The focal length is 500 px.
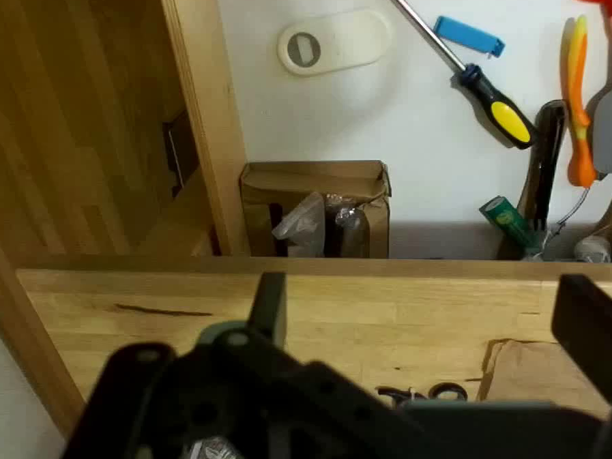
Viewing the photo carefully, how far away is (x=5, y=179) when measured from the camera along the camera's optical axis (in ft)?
4.43

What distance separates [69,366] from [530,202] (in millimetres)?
483

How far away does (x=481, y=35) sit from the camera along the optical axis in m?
0.43

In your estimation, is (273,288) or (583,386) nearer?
(273,288)

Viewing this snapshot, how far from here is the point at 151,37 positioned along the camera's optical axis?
3.576 ft

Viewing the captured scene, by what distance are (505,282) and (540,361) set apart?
8.3cm

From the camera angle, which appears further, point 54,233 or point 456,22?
point 54,233

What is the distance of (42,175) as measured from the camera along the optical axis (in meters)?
1.32

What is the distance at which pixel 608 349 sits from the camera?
0.415ft

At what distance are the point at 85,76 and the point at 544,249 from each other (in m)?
1.05

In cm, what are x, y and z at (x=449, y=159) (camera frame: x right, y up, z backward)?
(14.6, 7.1, -50.4)

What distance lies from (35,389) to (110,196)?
0.68 metres

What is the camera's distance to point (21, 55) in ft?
3.81

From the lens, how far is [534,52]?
441 millimetres

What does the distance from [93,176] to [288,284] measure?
3.537ft

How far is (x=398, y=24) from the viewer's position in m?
0.44

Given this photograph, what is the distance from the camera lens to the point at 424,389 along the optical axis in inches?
16.53

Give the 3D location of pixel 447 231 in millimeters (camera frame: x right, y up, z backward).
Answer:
(158, -2, -551)

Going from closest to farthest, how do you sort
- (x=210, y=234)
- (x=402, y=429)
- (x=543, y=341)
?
(x=402, y=429) → (x=543, y=341) → (x=210, y=234)

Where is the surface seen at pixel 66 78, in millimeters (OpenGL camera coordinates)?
(-546, 346, -1172)

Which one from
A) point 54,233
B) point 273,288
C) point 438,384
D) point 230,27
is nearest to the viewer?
point 273,288

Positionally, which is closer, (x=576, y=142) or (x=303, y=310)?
(x=303, y=310)

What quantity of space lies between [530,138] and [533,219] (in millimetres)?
98
